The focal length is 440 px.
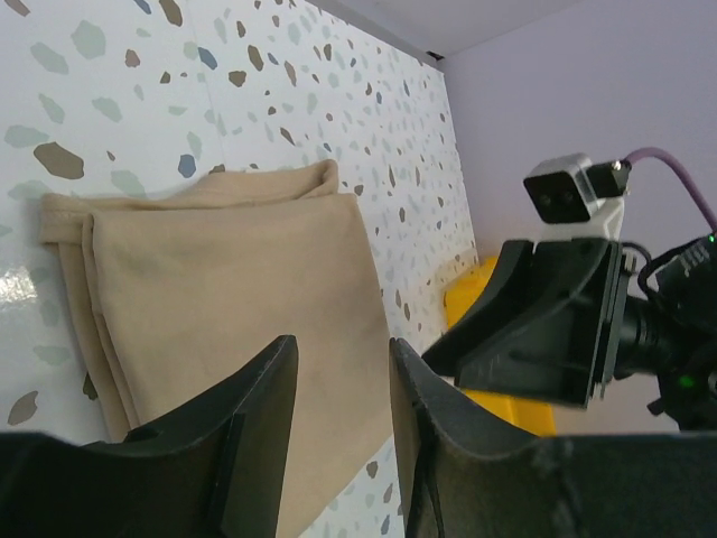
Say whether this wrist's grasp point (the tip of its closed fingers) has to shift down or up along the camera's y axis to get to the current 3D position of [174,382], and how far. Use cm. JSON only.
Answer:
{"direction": "down", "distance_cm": 3.2}

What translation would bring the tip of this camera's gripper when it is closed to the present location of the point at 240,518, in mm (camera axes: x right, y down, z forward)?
(-14, 20, -70)

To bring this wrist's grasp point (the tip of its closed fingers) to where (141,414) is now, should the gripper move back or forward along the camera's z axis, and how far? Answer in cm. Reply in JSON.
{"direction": "forward", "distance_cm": 5.3}

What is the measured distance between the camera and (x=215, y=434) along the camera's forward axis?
0.228 ft

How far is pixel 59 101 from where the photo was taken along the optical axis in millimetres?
208

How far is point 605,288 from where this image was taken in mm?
248

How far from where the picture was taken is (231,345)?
260 millimetres

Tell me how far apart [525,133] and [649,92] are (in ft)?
0.57

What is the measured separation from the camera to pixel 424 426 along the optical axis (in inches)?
2.99

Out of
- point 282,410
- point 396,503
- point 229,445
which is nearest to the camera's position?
point 229,445

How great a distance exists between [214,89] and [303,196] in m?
0.10

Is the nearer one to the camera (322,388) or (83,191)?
(83,191)

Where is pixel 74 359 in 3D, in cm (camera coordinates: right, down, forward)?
(-13.4, 4.0, 19.9)

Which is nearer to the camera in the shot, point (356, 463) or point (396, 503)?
point (356, 463)

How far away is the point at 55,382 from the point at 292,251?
170mm

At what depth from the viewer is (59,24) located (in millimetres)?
213

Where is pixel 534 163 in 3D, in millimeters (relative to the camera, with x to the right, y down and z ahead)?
(276, -179, 710)

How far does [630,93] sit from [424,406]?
0.72 metres

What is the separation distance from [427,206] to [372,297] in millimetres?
222

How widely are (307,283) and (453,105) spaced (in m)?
0.55

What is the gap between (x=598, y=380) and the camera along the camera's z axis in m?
0.25

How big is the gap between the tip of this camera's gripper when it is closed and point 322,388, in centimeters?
18.7

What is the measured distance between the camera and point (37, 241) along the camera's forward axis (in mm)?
192

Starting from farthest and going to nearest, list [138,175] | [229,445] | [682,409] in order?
[682,409]
[138,175]
[229,445]

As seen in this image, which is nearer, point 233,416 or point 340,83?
point 233,416

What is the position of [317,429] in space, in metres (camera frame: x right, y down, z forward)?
(-0.035, 0.113, 0.314)

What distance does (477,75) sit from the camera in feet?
2.38
